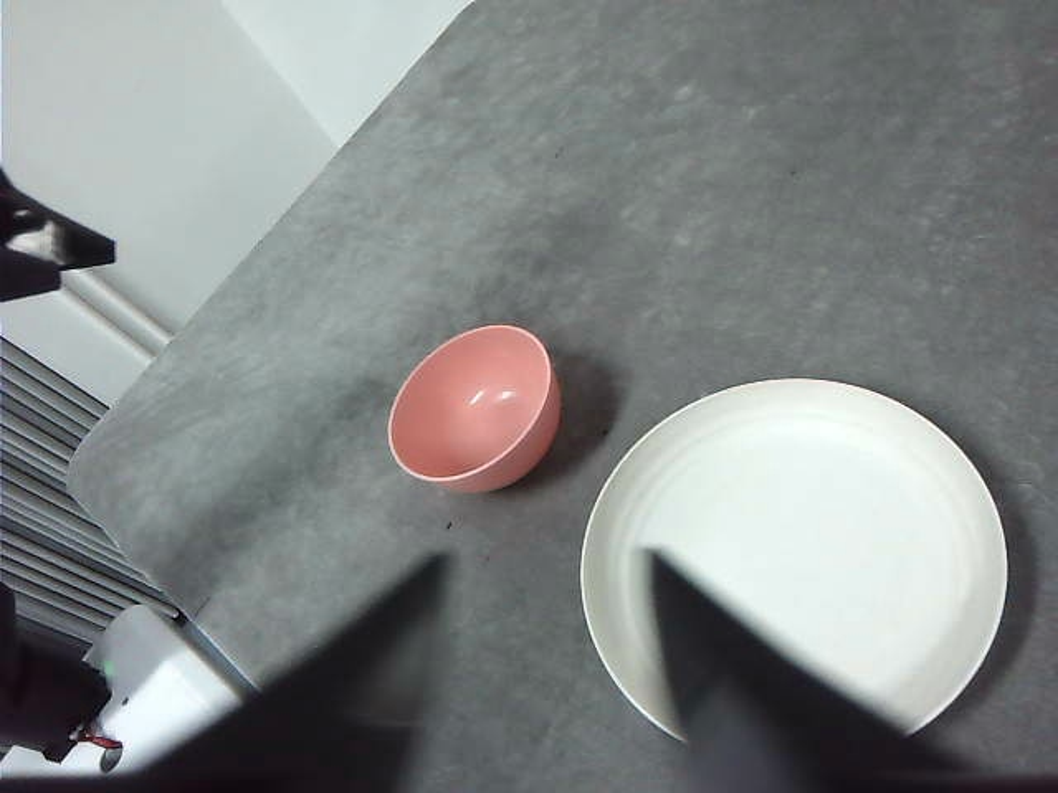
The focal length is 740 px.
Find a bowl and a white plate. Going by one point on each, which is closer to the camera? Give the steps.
Bowl: pixel (475, 412), depth ~ 53.0 cm
White plate: pixel (814, 503), depth ~ 39.5 cm
Depths: 39.5 < 53.0
Answer: white plate
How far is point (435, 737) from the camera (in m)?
0.42
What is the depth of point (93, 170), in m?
1.31
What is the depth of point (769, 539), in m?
0.39
